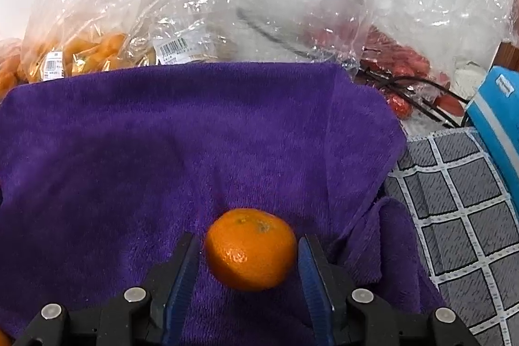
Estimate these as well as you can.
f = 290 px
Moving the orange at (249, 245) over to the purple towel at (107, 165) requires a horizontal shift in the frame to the left.
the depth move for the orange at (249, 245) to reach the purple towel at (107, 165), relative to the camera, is farther
